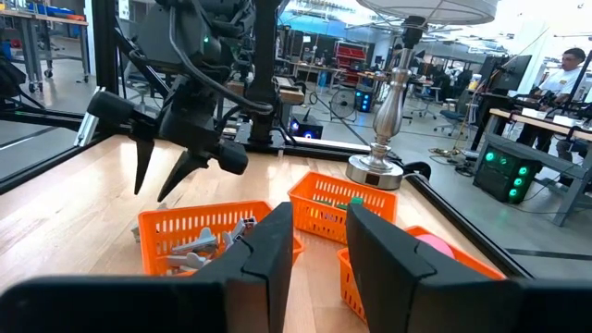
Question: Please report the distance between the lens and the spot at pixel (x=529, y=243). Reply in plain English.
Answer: That's 2.25 metres.

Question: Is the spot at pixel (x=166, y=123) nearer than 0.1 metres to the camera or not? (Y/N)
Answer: N

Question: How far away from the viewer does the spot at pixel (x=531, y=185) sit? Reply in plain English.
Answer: Roughly 3.01 metres.

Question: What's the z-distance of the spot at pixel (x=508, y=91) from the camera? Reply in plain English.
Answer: About 3.54 metres.

